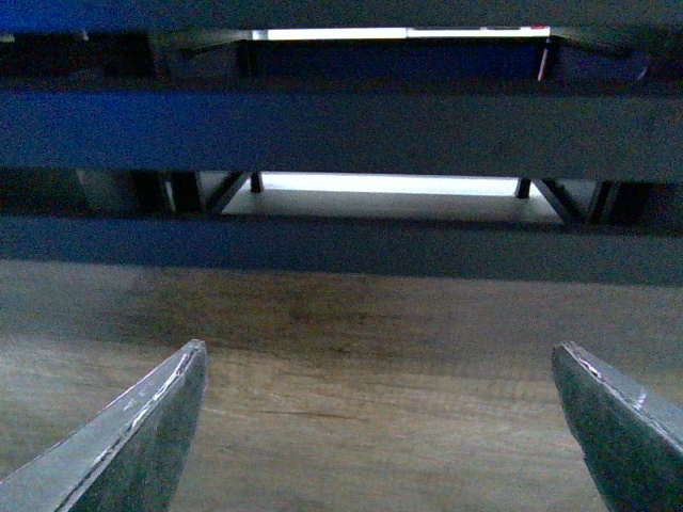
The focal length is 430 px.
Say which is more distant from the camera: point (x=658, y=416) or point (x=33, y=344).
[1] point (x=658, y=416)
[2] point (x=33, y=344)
2
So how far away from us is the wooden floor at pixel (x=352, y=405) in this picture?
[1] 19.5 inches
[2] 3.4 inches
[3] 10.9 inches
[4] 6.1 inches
3
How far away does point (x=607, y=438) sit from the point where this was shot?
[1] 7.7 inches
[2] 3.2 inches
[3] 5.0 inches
2
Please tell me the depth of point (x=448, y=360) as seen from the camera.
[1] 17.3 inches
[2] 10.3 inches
2
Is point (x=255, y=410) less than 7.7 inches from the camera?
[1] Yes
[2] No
2
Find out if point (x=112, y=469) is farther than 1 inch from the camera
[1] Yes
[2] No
1
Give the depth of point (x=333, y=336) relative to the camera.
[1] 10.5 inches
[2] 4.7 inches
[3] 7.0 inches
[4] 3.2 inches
1
